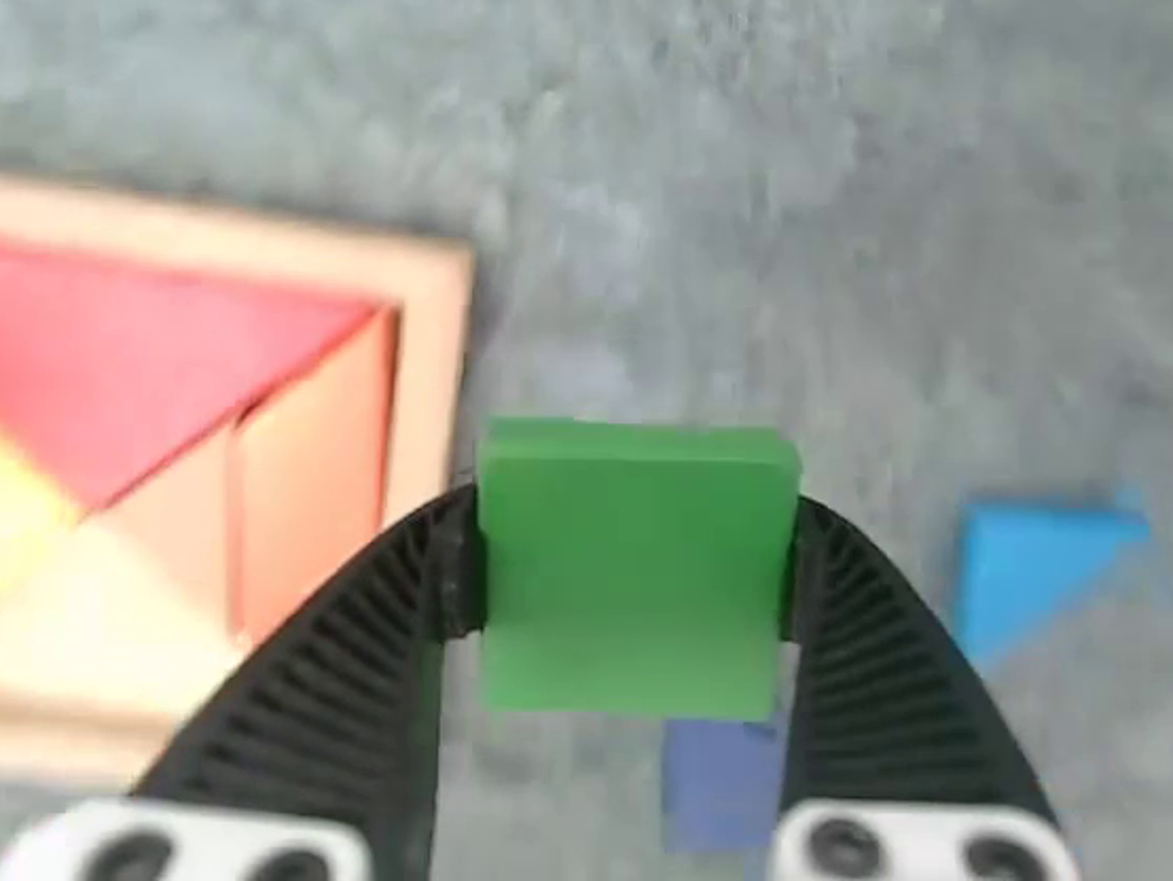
Input: From the camera's view, can you rule out the green square being to the left of the red triangle located at (106, 363)?
Output: yes
Input: With the photo rotated by one half turn, is the red triangle located at (106, 363) to the left or right of the green square?
Output: right
Input: If the gripper traveled in a straight line from the camera to each object, which trip would be longer, the green square or the blue triangle located at (1027, 558)?
Output: the blue triangle
Input: Tapping the blue triangle located at (1027, 558) on its left edge sends it which way, toward the centre or away from the centre of the image?
Output: away from the centre
